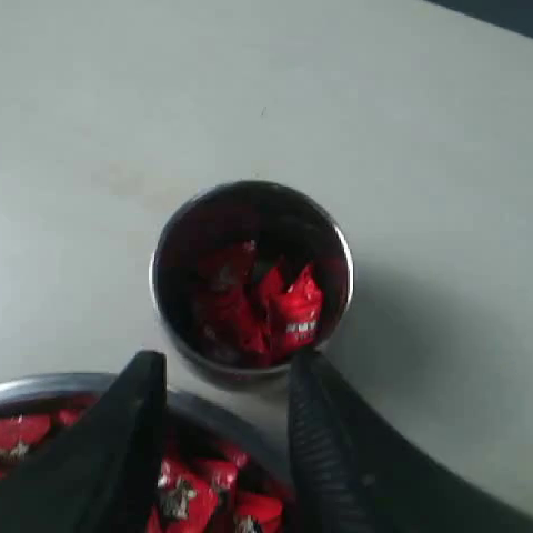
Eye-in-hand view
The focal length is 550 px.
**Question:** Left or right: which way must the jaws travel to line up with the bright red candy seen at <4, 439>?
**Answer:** left

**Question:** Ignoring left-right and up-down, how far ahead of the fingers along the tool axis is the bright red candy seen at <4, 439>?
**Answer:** around 0.07 meters

